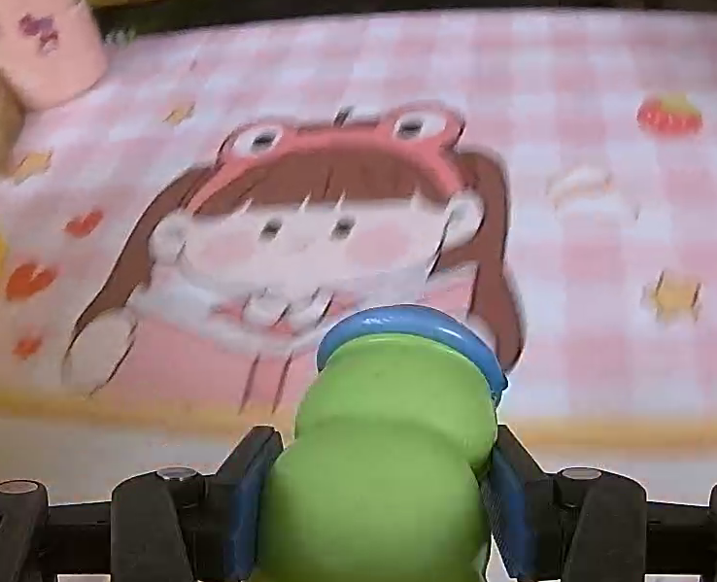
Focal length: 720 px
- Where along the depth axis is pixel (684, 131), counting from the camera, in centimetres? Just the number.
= 35.7
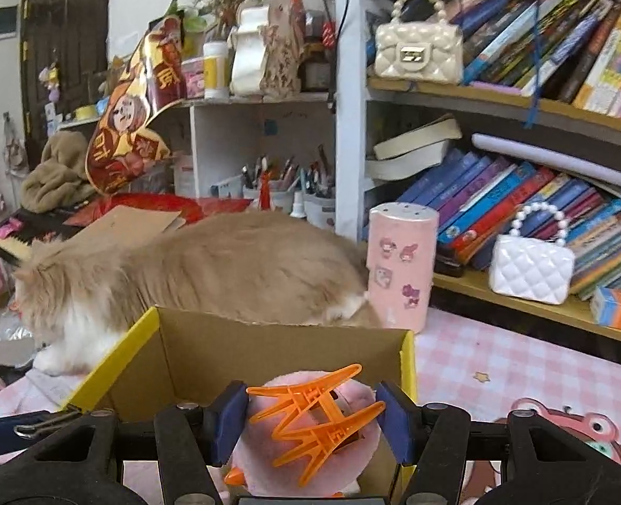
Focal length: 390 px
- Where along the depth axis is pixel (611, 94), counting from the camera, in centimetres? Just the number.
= 40.5
